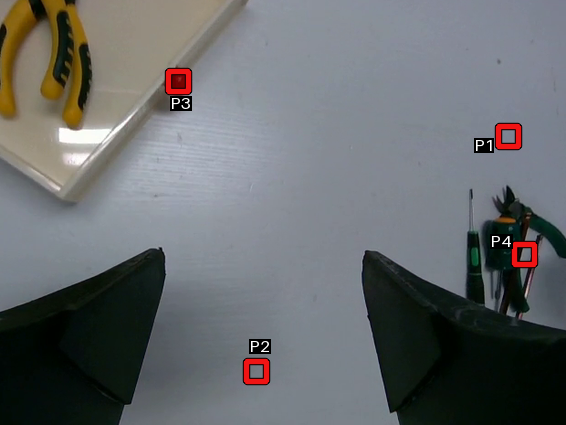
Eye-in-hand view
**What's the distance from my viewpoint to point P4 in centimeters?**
Approximately 46.5 centimeters.

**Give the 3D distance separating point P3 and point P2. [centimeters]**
Approximately 24.9 centimeters.

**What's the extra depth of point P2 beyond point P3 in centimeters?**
Approximately 6.3 centimeters.

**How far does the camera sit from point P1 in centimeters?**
Approximately 45.7 centimeters.

